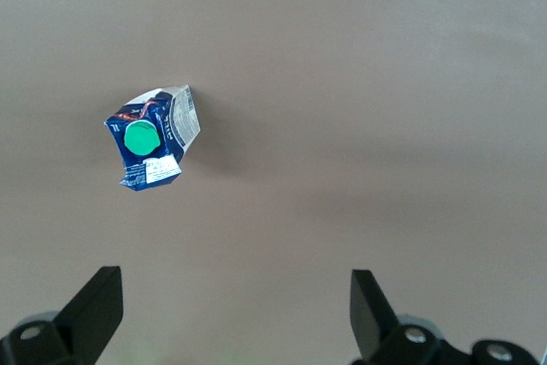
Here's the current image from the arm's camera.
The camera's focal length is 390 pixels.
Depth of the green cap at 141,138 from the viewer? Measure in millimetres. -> ~374 mm.
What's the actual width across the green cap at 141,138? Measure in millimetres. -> ~32 mm.
